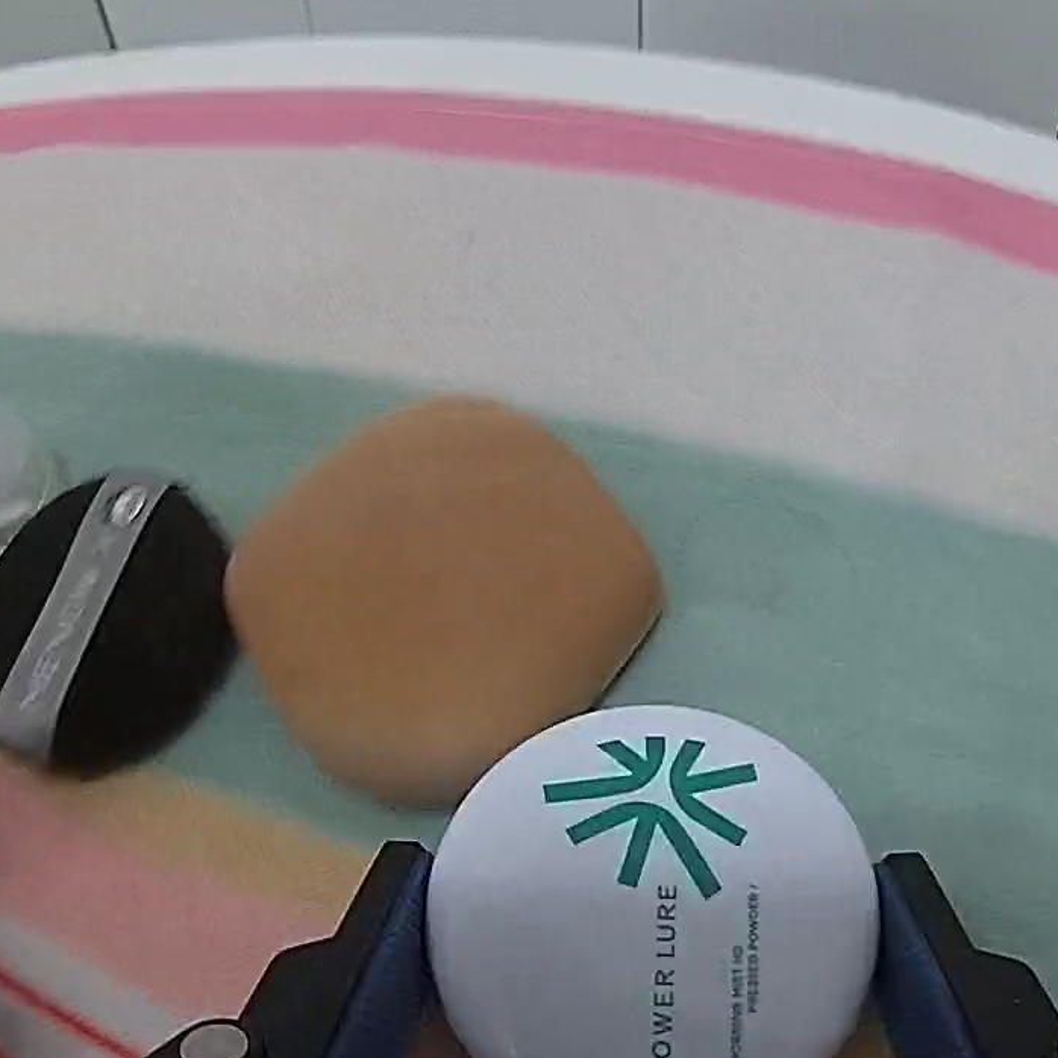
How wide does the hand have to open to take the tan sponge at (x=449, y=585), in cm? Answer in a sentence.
A grasp on the tan sponge at (x=449, y=585) requires a jaw opening of about 5.9 cm.
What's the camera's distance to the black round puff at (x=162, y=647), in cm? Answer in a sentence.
In camera coordinates, the black round puff at (x=162, y=647) has a depth of 13.2 cm.
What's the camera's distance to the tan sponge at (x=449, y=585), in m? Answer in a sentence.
Looking through the camera, the tan sponge at (x=449, y=585) is about 0.132 m away.
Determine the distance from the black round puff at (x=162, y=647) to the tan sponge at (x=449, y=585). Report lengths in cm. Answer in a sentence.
The distance separating the black round puff at (x=162, y=647) and the tan sponge at (x=449, y=585) is roughly 4.8 cm.
